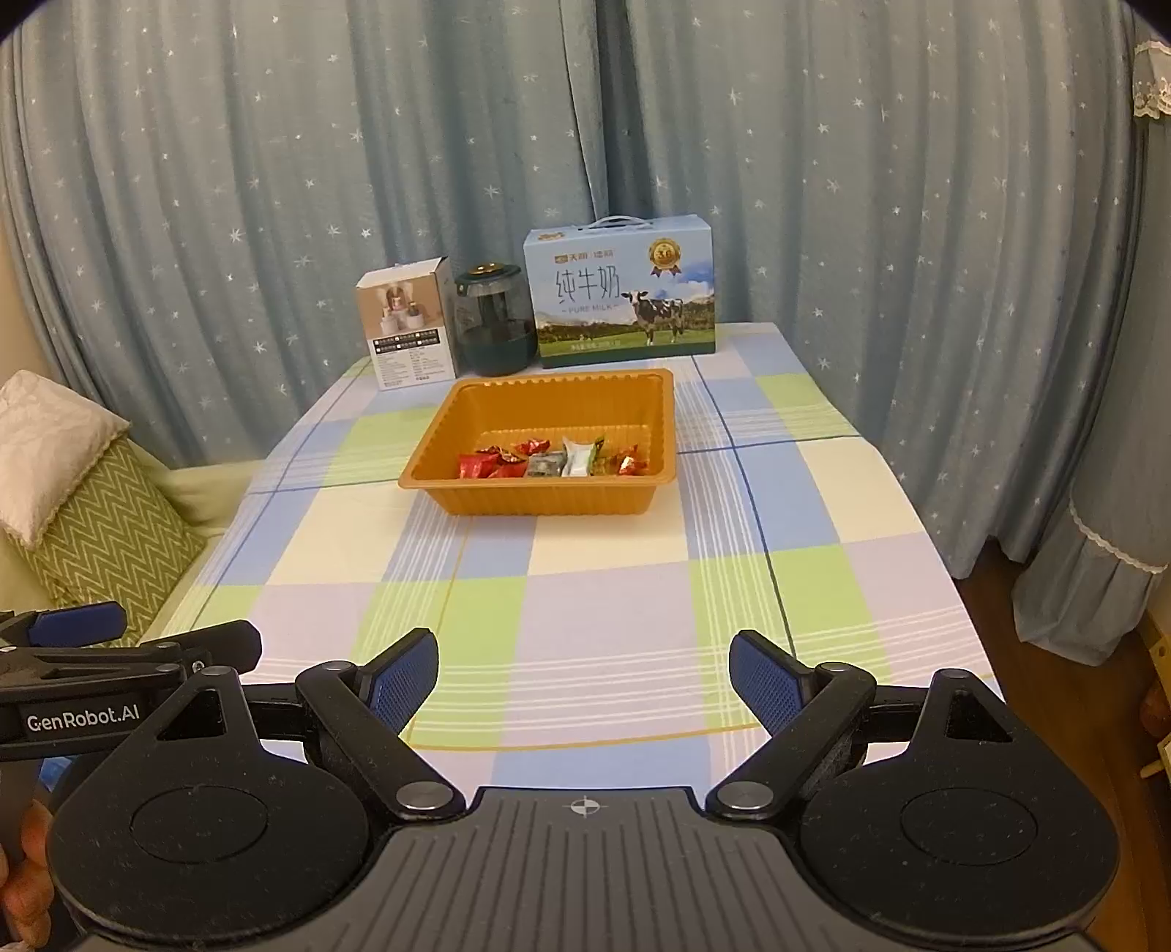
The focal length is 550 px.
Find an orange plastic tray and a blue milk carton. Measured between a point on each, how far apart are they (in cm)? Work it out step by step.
Orange plastic tray: at (628, 408), depth ~ 65.6 cm
Blue milk carton: at (620, 285), depth ~ 76.2 cm
Gap in the image plane ~ 20.6 cm
Depth gap = 76.2 - 65.6 = 10.6 cm
Distance = sqrt(gap in the image plane**2 + depth gap**2) = sqrt(20.6**2 + 10.6**2) = 23.2 cm
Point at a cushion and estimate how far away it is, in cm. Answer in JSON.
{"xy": [116, 543], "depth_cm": 88.2}
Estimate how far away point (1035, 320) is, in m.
0.841
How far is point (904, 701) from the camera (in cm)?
8.0
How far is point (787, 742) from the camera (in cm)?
6.8
